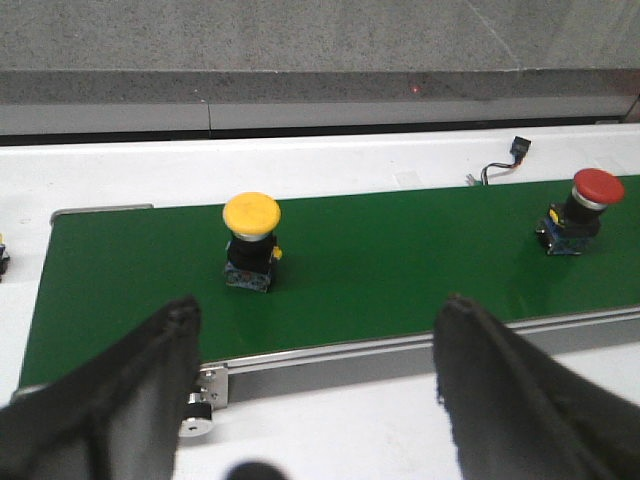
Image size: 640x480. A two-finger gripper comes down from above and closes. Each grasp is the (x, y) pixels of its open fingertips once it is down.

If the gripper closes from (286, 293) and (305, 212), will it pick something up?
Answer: No

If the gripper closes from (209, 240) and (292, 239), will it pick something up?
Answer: Yes

